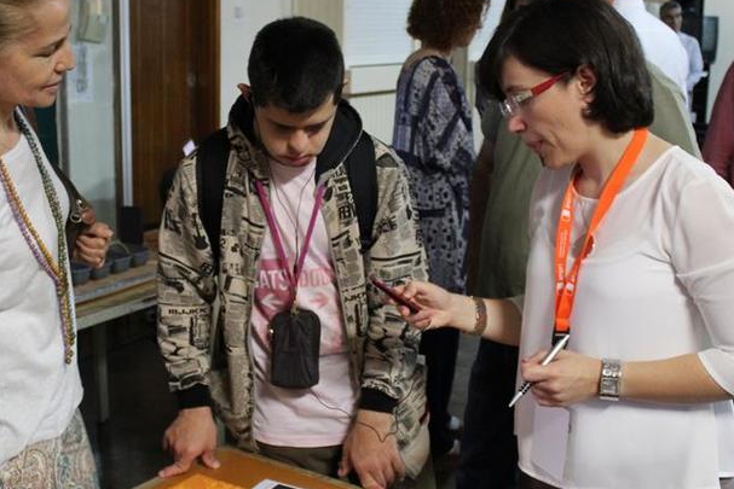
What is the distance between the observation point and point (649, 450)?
4.52 ft

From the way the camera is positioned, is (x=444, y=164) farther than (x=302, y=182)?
Yes

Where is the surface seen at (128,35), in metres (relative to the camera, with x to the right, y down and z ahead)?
(-1.16, -1.02, 4.59)

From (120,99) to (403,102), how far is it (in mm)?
1931

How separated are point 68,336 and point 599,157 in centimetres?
84

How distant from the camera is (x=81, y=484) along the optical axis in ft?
4.91

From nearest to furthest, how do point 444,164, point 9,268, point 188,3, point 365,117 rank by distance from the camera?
point 9,268 < point 444,164 < point 188,3 < point 365,117

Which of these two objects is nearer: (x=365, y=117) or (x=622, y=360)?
(x=622, y=360)

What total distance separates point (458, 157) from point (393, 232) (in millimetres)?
1683

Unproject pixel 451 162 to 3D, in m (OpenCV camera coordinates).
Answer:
(0.28, -0.28, 3.23)

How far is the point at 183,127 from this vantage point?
5070 mm

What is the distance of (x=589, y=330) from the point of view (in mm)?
1373

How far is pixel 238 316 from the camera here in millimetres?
1604

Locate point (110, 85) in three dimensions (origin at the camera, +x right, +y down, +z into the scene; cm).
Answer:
(-125, -78, 460)

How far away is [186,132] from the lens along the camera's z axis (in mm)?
5099

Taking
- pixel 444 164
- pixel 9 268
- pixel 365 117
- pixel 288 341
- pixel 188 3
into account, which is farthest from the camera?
pixel 365 117

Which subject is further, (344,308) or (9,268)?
(344,308)

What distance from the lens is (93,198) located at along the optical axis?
464cm

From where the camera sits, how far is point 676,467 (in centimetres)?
138

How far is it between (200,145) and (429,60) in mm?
1738

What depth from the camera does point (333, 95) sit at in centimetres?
148

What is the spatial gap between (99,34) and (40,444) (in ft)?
11.2

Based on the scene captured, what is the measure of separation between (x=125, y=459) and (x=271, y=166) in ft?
7.20
